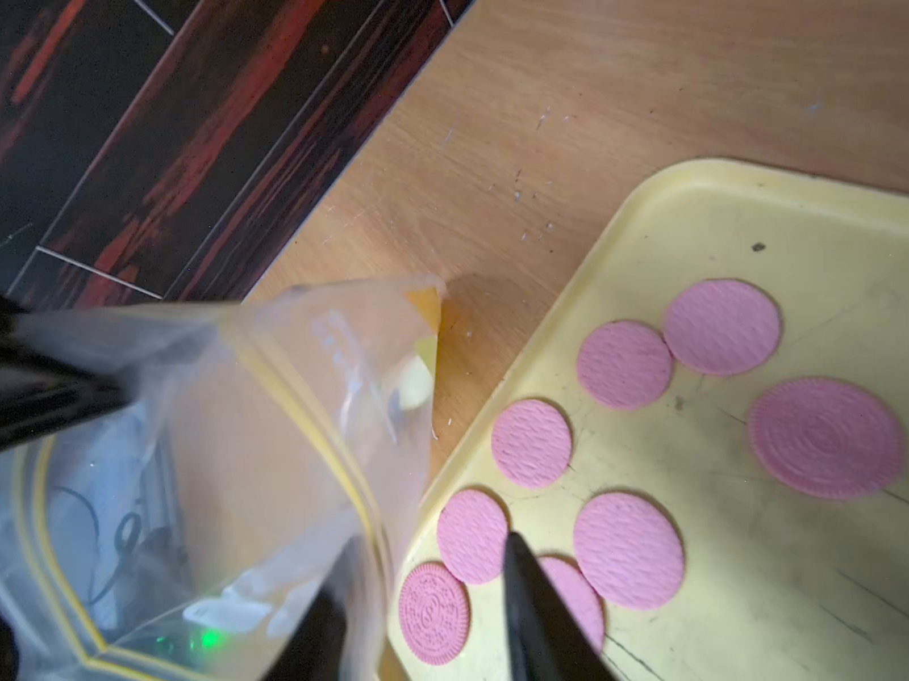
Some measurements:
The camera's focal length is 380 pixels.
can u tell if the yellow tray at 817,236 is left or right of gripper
right
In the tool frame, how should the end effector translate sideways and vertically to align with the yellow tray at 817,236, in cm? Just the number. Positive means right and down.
(17.3, -4.9)
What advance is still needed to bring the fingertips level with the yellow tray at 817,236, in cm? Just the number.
10.9
